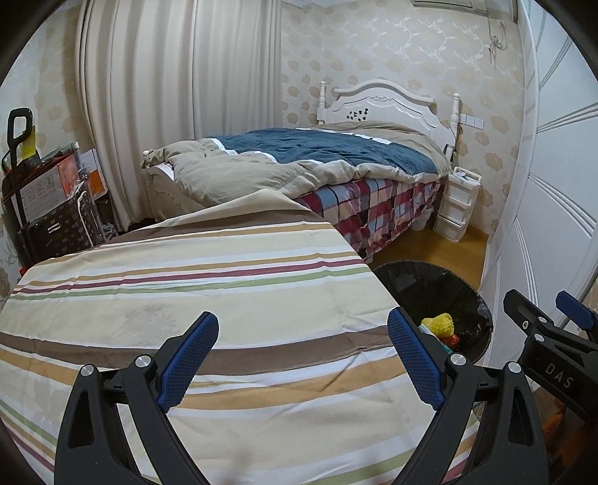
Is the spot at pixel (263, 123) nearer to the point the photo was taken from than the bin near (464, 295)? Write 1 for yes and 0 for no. 0
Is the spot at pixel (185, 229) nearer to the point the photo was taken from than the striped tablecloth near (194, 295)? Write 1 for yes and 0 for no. 0
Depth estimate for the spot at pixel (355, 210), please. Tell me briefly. Seen from the camera, the spot at pixel (355, 210) lies at a depth of 75.2 cm.
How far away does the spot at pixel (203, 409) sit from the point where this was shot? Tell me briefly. The spot at pixel (203, 409) has a depth from the camera of 14.9 cm.
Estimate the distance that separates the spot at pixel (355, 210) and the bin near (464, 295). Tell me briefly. Straight-line distance, the spot at pixel (355, 210) to the bin near (464, 295): 45.7 cm.
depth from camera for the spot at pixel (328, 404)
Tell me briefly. The camera is separated from the spot at pixel (328, 404) by 16.2 cm.
